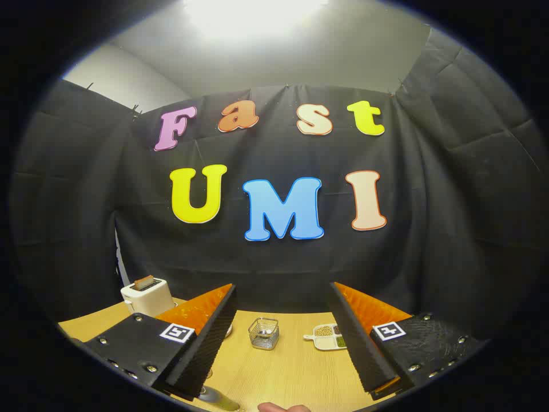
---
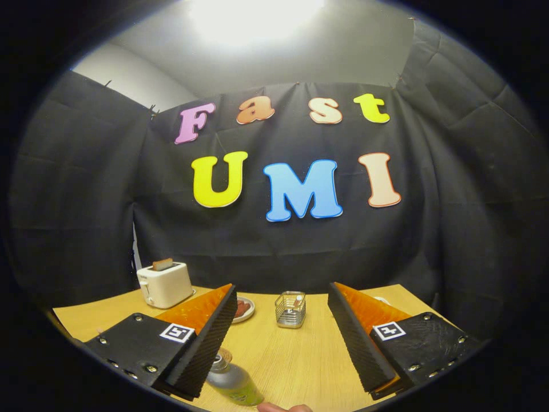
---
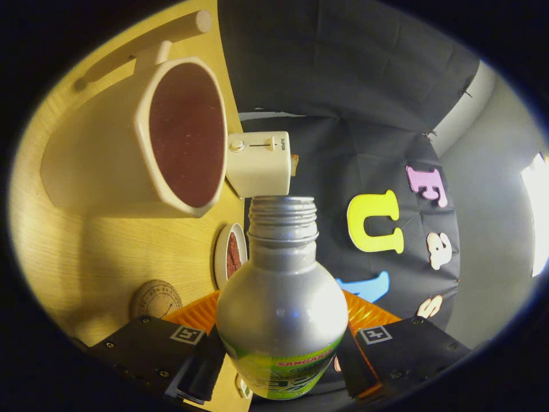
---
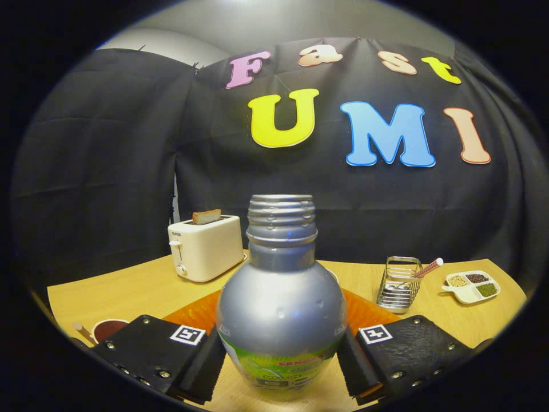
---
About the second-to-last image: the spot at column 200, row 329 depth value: 0.071 m
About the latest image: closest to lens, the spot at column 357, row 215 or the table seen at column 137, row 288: the table seen at column 137, row 288
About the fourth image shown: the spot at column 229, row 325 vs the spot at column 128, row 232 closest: the spot at column 229, row 325
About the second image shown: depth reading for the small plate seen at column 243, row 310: 0.472 m
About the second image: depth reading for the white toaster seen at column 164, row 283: 0.503 m
